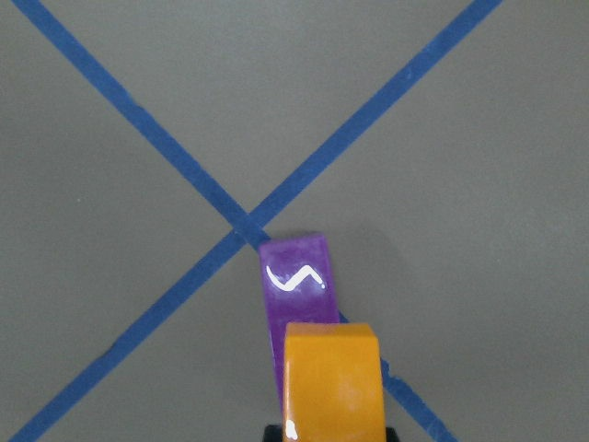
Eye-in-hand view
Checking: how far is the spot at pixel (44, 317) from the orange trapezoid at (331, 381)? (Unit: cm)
16.1 centimeters
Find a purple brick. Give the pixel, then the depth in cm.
(294, 277), 18.7 centimeters
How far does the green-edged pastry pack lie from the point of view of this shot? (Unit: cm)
I can't spot any green-edged pastry pack.
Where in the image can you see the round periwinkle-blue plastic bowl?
I can't find the round periwinkle-blue plastic bowl in this picture.
